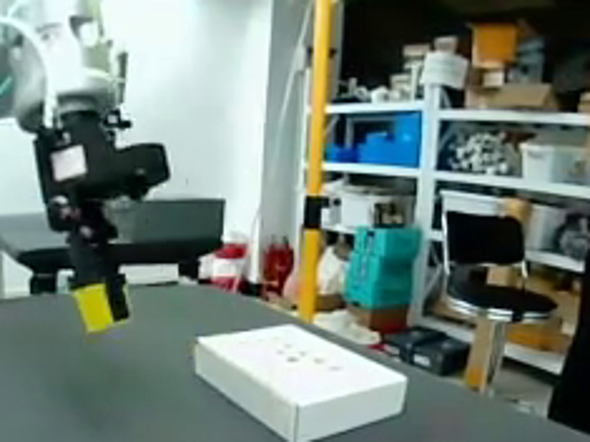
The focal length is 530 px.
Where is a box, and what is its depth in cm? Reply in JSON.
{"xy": [300, 380], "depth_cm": 51.3}
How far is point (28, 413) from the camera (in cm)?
47.0
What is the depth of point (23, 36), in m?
0.400
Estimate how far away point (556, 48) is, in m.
2.344
